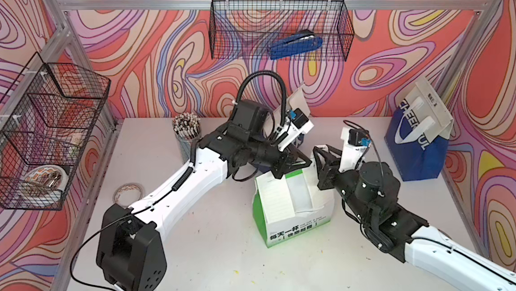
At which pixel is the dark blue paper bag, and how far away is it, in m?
(417, 134), 0.944 m
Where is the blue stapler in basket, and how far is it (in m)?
(306, 40), 0.904 m
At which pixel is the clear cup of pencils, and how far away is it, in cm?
(186, 127), 95.6 cm
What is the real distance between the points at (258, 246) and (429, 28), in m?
0.826
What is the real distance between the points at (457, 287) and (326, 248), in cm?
43.0
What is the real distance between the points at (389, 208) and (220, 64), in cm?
72.2
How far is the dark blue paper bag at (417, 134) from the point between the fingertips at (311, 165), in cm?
38.9
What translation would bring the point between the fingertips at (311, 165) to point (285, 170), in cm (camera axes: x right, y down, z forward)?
-6.5, 0.8, -3.8
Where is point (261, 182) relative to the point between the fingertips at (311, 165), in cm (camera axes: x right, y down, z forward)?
-11.6, 3.7, -1.3
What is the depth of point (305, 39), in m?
0.900
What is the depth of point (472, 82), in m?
1.026
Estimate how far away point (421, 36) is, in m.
1.012
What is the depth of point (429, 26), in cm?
99.0
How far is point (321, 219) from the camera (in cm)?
90.7
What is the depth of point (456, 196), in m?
1.074
